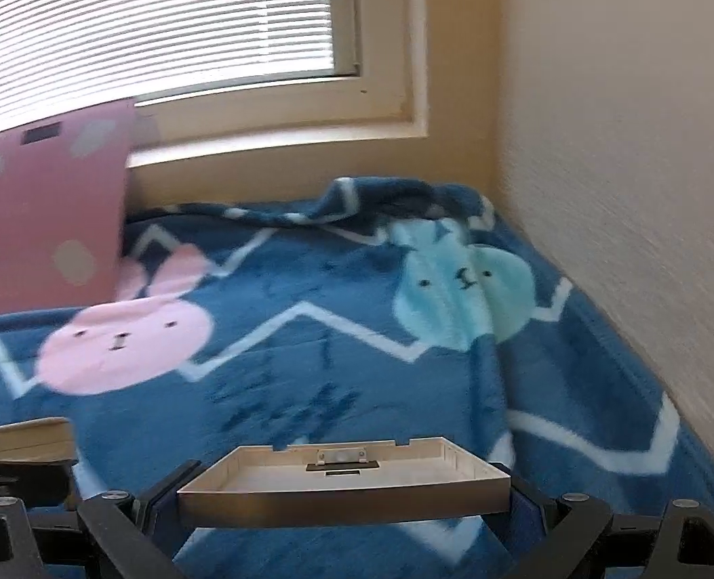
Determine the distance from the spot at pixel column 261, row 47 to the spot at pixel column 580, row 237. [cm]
43.4 cm

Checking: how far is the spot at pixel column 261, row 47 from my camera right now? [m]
0.566 m

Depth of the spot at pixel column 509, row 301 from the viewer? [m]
0.385 m

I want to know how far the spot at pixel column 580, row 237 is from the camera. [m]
0.371 m

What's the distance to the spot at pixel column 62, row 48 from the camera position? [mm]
524 mm

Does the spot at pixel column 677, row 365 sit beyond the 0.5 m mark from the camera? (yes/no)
no

